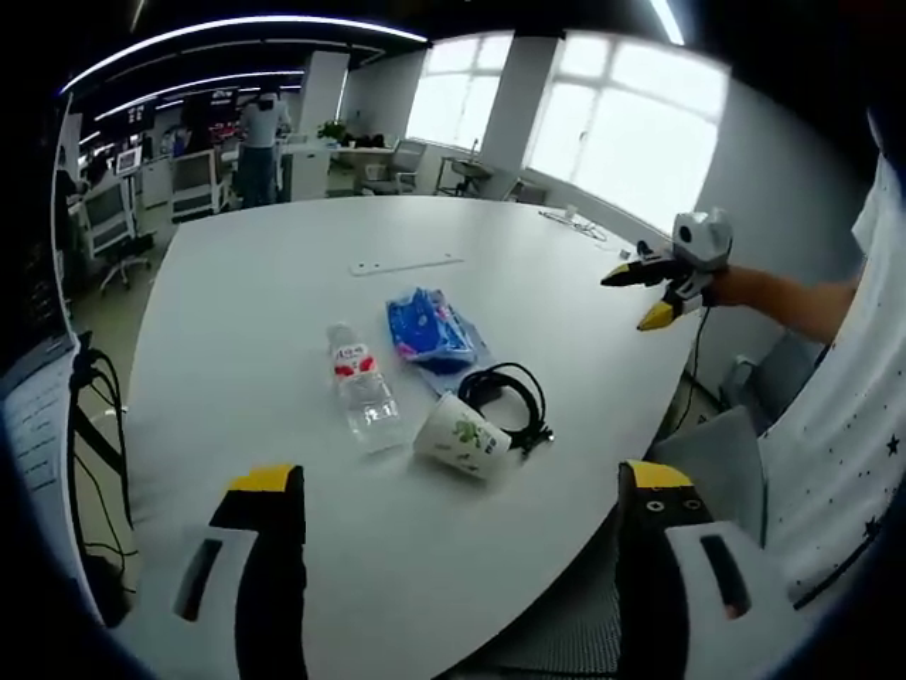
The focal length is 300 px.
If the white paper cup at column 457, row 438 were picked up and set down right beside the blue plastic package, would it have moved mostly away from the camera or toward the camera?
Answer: away from the camera
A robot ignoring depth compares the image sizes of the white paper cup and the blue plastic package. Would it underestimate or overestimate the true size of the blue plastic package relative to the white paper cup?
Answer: underestimate
